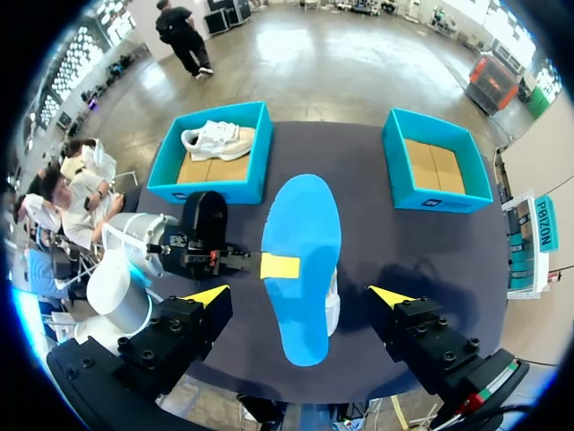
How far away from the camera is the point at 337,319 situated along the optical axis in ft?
1.390

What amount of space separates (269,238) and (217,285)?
16.36 inches

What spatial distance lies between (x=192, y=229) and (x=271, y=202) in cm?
37.3

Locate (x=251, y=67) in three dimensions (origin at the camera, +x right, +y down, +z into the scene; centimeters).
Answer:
(-68.4, -216.5, 196.1)

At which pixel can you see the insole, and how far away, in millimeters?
(301, 224), 195 millimeters

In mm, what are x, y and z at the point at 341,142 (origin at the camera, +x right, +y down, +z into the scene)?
(143, -271, 603)

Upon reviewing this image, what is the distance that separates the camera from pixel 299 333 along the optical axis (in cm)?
19.0

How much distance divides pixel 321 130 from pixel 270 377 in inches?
33.04

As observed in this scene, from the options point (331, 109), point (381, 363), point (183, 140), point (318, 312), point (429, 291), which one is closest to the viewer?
point (318, 312)

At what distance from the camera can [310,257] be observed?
0.188 meters

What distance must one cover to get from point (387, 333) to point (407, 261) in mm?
492

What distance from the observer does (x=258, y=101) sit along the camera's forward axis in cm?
172.1

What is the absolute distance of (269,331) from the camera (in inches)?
18.30

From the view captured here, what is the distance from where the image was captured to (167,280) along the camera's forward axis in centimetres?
51.7

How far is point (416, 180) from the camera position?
1.793 feet

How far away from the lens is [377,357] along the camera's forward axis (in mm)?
418

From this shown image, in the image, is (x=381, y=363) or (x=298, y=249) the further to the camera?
(x=381, y=363)

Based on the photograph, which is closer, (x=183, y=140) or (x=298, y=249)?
(x=298, y=249)
